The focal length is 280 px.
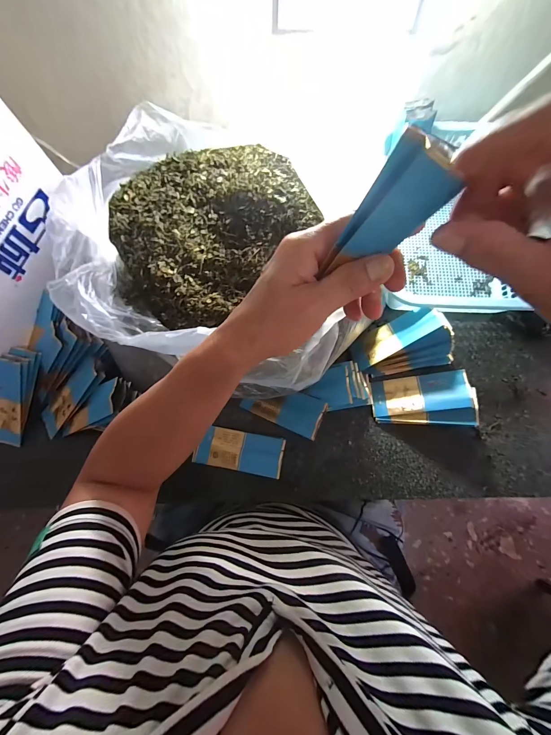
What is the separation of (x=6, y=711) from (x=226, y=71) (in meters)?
0.67

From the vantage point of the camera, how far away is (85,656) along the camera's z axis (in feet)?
0.56

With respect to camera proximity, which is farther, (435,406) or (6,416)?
(6,416)

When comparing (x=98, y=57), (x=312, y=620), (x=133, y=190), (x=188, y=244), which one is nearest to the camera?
(x=312, y=620)

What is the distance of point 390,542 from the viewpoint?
46.4cm

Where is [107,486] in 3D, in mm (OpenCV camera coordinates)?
(-173, 122, 288)

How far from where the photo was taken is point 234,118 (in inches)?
18.12

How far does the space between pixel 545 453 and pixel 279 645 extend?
1.479ft

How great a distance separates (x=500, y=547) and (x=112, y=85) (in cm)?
168.1

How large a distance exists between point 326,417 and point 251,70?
519 mm

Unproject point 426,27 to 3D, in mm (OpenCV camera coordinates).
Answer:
(198, -445, 366)

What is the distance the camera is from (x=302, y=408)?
0.41m

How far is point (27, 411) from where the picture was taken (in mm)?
433

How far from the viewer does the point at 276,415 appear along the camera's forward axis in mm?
418

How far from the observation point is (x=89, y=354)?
1.408ft

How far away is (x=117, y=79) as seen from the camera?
0.43 meters

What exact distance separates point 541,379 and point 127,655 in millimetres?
590

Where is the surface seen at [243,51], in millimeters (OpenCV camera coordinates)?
(-45, -439, 390)

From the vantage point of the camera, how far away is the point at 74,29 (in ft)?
1.26

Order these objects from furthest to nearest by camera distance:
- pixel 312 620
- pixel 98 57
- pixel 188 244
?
pixel 98 57 > pixel 188 244 > pixel 312 620

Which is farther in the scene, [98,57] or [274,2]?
[98,57]

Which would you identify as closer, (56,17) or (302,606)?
(302,606)

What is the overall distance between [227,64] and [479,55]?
0.36m
